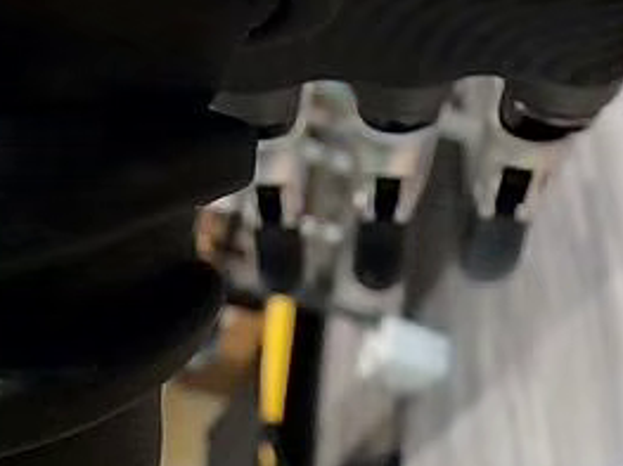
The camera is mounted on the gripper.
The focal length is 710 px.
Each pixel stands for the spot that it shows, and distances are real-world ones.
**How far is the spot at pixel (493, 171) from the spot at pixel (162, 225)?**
approx. 98 millimeters

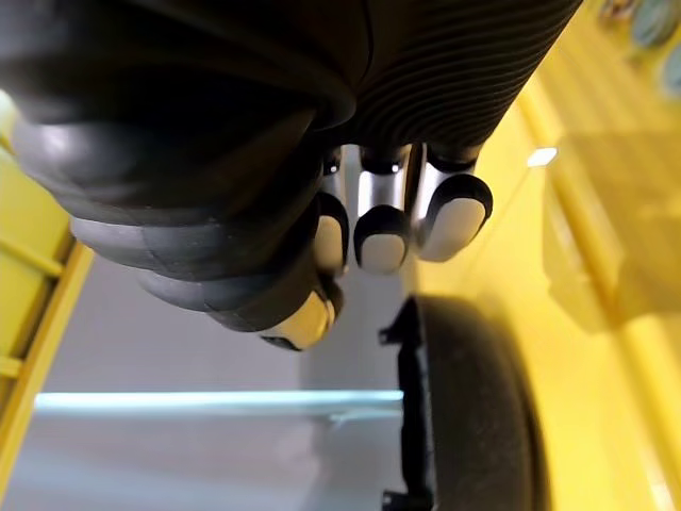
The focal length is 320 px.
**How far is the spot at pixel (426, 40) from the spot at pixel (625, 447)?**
approx. 240 millimeters

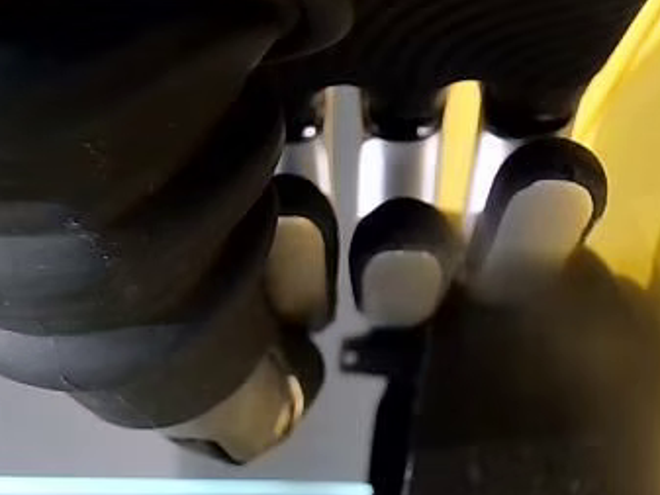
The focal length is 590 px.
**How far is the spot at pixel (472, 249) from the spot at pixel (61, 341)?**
approx. 85 millimeters

